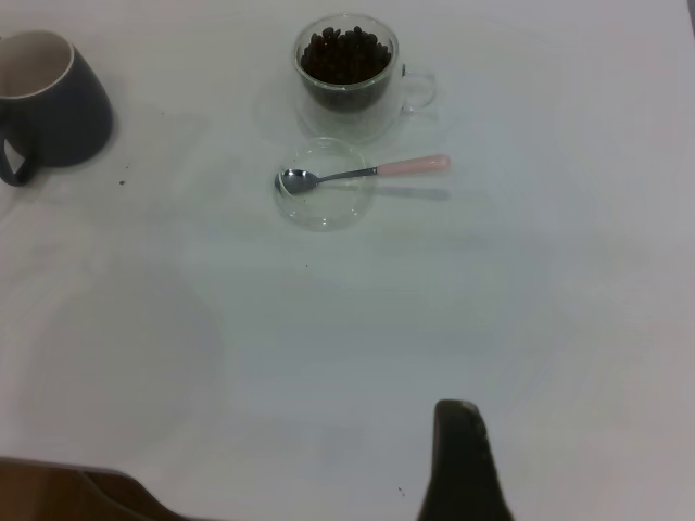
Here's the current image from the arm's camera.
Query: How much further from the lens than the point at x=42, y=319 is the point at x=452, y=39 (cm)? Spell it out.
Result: thirteen centimetres
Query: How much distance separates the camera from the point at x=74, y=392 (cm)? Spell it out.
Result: forty-nine centimetres
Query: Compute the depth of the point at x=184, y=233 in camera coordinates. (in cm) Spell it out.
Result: fifty-five centimetres
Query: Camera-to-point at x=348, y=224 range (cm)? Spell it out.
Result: fifty-five centimetres
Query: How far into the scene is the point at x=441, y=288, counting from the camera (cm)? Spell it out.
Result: fifty-two centimetres
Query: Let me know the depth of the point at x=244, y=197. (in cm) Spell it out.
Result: fifty-six centimetres
